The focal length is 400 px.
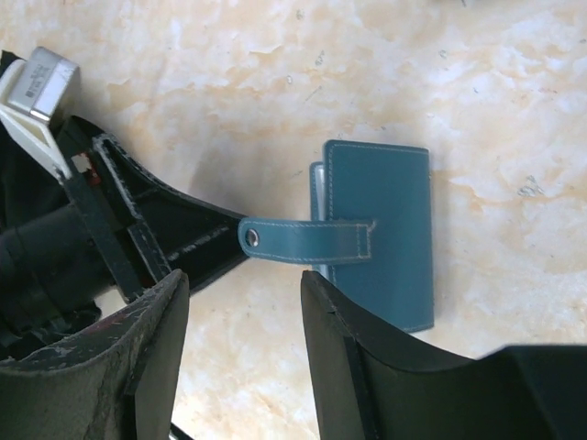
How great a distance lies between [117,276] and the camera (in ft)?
0.647

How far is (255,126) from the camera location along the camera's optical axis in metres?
0.298

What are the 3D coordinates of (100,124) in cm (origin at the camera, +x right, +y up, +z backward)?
(-18.2, 9.0, -35.8)

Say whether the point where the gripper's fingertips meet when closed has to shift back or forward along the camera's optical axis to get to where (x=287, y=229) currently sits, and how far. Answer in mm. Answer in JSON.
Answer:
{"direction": "forward", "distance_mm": 43}

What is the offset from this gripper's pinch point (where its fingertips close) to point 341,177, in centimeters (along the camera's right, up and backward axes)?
(4.2, 4.3, -5.9)

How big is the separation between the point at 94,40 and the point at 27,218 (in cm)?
18.3

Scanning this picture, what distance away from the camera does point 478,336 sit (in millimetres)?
241

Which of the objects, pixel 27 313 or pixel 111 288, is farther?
pixel 111 288

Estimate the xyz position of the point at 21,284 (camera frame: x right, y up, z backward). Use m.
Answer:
(-0.136, -0.032, -0.185)

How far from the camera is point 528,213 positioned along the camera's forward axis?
0.233m

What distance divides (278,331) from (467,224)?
0.145m

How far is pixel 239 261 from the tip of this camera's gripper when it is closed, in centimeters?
9.5

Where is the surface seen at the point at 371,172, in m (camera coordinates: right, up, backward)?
(0.041, 0.025, -0.217)

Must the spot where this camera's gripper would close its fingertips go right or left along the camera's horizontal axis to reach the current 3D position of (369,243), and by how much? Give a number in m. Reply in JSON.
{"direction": "right", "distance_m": 0.057}

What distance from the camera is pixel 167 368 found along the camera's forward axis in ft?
0.342

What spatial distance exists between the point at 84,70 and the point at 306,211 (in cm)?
26.8

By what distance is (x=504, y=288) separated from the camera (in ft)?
0.777

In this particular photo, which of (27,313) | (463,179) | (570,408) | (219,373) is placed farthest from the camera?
(219,373)

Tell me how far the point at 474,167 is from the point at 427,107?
0.151 ft

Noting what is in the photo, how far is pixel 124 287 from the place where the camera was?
19.8 centimetres

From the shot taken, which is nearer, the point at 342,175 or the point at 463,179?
the point at 342,175

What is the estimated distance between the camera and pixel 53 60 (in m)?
0.203

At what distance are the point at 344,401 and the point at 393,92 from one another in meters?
0.221

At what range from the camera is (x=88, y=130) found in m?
0.332

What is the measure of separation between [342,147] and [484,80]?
10.3cm

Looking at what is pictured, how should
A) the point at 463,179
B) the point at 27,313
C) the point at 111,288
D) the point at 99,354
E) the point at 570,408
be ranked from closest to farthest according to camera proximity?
the point at 570,408
the point at 99,354
the point at 27,313
the point at 111,288
the point at 463,179
